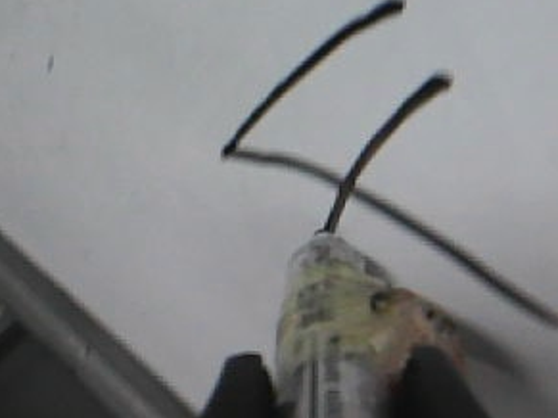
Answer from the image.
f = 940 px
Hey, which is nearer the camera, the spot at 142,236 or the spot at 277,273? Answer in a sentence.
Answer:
The nearer to the camera, of the spot at 142,236 and the spot at 277,273, is the spot at 277,273.
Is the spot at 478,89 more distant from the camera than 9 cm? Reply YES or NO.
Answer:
YES.
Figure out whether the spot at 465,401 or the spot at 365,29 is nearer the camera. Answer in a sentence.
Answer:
Between the spot at 365,29 and the spot at 465,401, the one that comes first in depth is the spot at 465,401.
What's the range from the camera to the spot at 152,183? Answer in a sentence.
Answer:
From the lens, the spot at 152,183 is about 24.4 cm away.
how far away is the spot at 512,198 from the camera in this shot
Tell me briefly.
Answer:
The spot at 512,198 is at a depth of 16.9 cm.
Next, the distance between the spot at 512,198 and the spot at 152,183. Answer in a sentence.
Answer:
In the real scene, the spot at 512,198 and the spot at 152,183 are separated by 10.6 cm, point to point.
